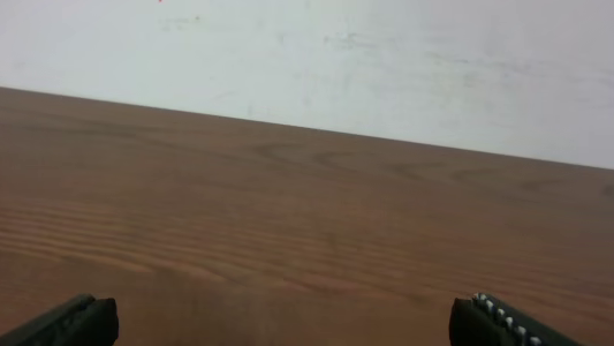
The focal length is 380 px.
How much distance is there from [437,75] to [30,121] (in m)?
0.59

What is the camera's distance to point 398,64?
574mm

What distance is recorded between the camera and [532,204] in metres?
0.52

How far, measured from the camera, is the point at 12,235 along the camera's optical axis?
313mm

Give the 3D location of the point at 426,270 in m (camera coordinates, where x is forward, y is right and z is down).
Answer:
(0.366, 0.115, 0.094)

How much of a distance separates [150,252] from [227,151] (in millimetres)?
210

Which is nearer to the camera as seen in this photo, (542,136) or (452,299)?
(452,299)

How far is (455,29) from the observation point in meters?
0.55

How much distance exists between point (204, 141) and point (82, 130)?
0.543 ft

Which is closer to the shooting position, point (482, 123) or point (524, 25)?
point (524, 25)

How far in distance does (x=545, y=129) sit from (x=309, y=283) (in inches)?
20.40

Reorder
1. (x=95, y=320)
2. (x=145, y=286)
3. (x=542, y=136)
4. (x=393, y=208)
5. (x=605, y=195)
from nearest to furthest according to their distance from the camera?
1. (x=95, y=320)
2. (x=145, y=286)
3. (x=393, y=208)
4. (x=605, y=195)
5. (x=542, y=136)

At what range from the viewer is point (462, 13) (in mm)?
543

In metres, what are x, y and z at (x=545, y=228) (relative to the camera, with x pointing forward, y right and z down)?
(0.466, 0.289, 0.068)

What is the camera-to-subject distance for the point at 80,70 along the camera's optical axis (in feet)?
1.86

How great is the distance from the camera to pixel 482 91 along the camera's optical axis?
597 mm

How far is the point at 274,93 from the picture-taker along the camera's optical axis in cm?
59.2

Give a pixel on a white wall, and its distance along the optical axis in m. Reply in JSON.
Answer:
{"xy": [353, 46], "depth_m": 0.560}
